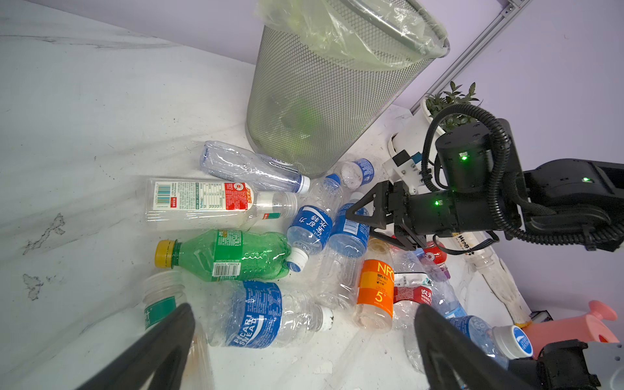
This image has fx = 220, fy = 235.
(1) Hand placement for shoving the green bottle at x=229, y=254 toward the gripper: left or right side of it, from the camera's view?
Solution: Left.
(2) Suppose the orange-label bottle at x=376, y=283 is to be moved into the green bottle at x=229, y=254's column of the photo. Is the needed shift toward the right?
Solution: No.
